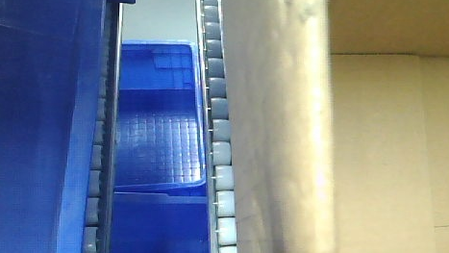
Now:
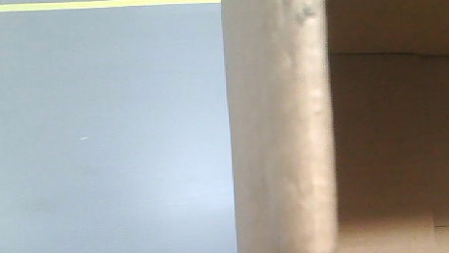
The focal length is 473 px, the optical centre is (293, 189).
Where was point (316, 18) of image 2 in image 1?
[318, 19]
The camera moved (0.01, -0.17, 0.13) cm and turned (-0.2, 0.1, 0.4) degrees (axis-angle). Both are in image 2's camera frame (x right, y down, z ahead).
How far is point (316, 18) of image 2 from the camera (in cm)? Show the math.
Same point in image 1: (318, 19)
Lens distortion: small
With the camera's turn undone = (318, 19) rotated by (0.2, -0.1, -0.4) degrees = (316, 17)
Shift in y = 17 - 18 = -1 px, too small to triangulate
Depth by eye: about 9.4 cm
